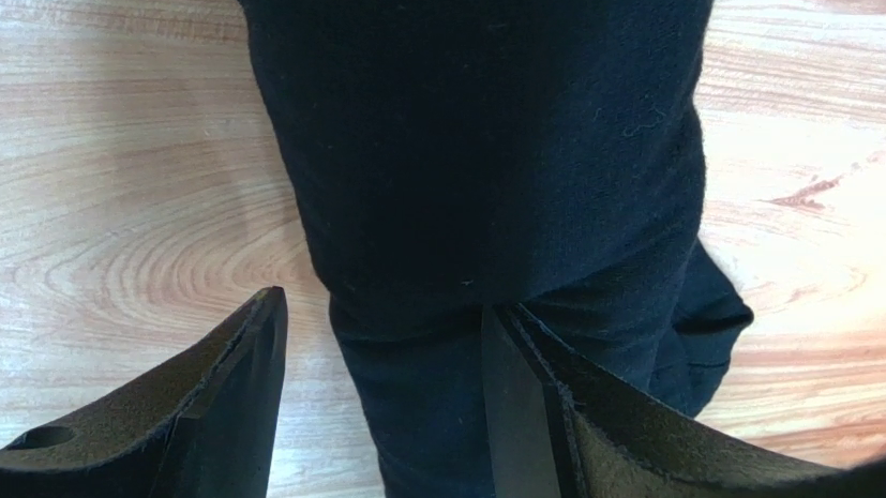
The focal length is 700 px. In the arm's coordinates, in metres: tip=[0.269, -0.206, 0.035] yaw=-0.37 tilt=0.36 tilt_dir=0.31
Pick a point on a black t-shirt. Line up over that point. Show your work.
Black t-shirt: pixel (480, 69)
Where the gripper would land: (383, 308)
Gap right in the picture ~ 0.016 m
Gap up in the picture ~ 0.055 m
Picture right, in the arm's axes = (cos(yaw), sin(yaw)) = (cos(-0.37), sin(-0.37)) = (0.932, -0.362)
Picture up, in the arm's axes = (-sin(yaw), cos(yaw)) = (0.362, 0.932)
Move = gap right * picture right + gap up * picture up = 0.016 * (0.932, -0.362) + 0.055 * (0.362, 0.932) = (0.035, 0.045) m
New position = tip + move = (0.269, -0.206) + (0.035, 0.045) = (0.304, -0.161) m
Distance to move = sqrt(0.035**2 + 0.045**2) = 0.057 m
Lined up before the move (within 0.02 m)? 0.057 >= 0.02, so no
